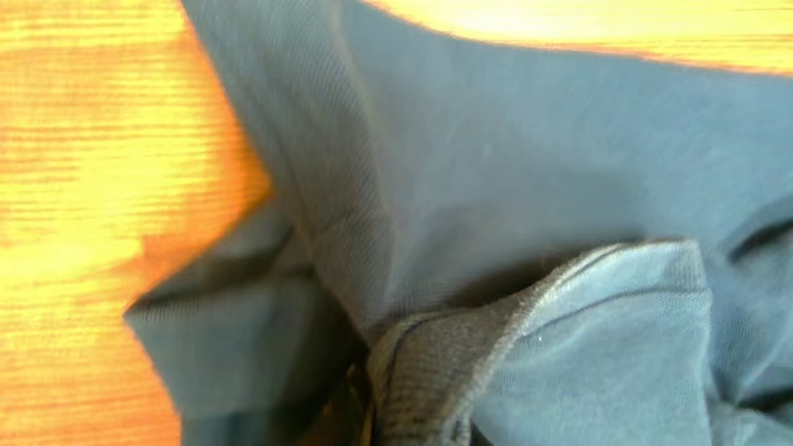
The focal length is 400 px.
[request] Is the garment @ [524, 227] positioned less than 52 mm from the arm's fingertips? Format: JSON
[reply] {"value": false}
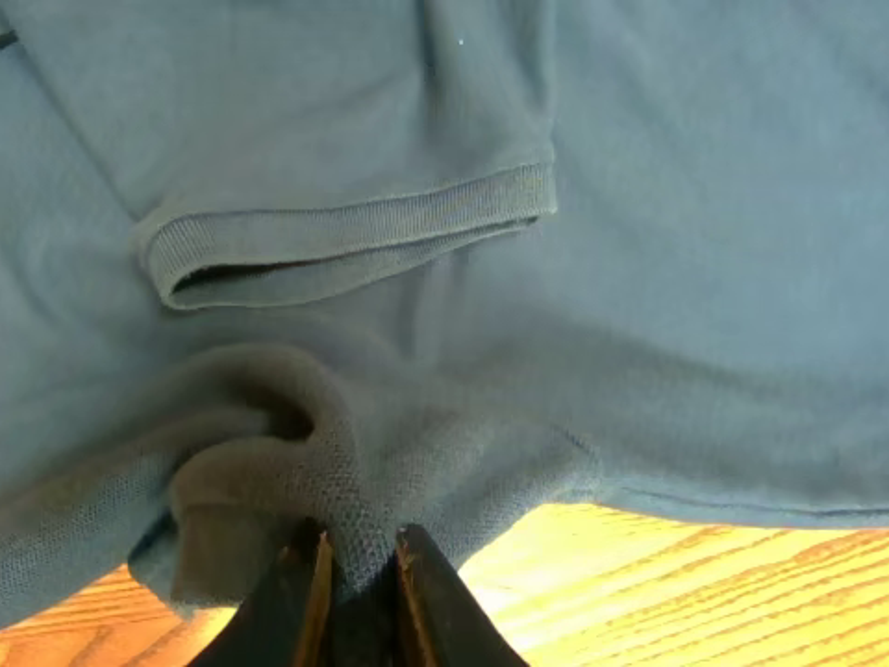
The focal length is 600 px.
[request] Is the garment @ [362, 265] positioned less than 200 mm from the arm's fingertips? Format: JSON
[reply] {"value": true}
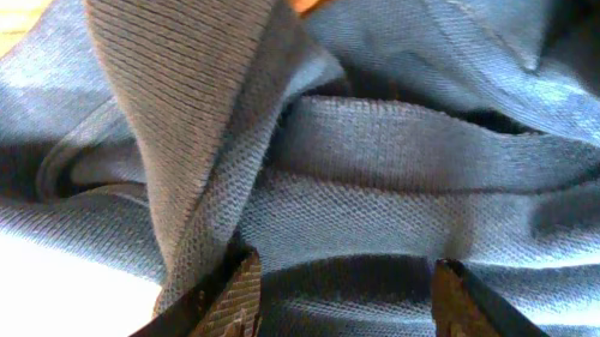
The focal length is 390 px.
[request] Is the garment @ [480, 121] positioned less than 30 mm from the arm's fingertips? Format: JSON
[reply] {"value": false}
